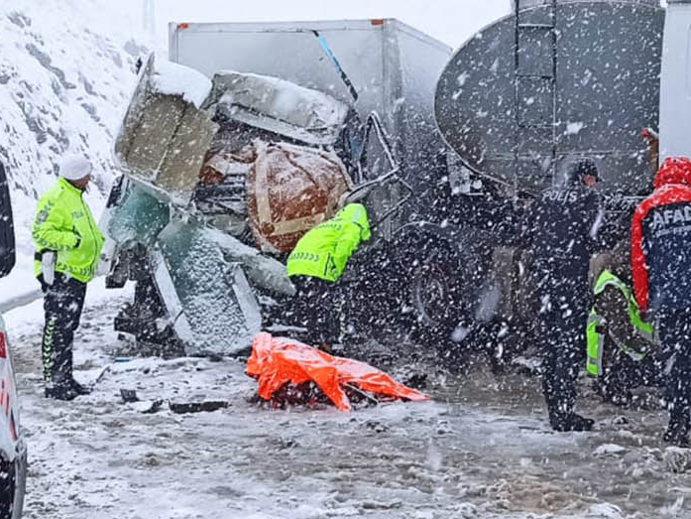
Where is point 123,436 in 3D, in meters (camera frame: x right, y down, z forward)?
(-1.28, 1.01, 7.25)

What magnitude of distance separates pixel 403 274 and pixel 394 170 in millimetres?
839

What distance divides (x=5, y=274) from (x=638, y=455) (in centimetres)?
444

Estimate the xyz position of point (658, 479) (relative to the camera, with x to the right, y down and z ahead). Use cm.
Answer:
(153, 107, 614)

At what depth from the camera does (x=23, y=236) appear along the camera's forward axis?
19.5 m

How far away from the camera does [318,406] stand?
802cm

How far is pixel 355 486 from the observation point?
609 cm

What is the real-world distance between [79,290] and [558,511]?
3.98 m

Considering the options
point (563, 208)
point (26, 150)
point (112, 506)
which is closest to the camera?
point (112, 506)

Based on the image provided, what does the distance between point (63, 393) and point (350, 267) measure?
97.8 inches

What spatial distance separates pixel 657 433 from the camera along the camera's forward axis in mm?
7170

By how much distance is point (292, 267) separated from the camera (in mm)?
8500

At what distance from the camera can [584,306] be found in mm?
7178

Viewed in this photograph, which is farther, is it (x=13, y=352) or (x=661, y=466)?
(x=13, y=352)

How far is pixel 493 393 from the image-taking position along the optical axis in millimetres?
8564

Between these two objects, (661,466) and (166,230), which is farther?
(166,230)

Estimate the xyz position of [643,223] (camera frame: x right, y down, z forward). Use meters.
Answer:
(1.65, -0.20, 6.91)

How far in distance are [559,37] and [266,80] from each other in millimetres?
2403

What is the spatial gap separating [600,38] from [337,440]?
11.1 ft

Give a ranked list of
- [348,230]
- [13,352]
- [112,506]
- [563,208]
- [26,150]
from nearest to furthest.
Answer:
1. [112,506]
2. [563,208]
3. [348,230]
4. [13,352]
5. [26,150]

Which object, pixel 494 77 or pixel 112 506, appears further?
pixel 494 77

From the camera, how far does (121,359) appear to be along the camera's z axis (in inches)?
381

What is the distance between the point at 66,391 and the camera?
27.2ft
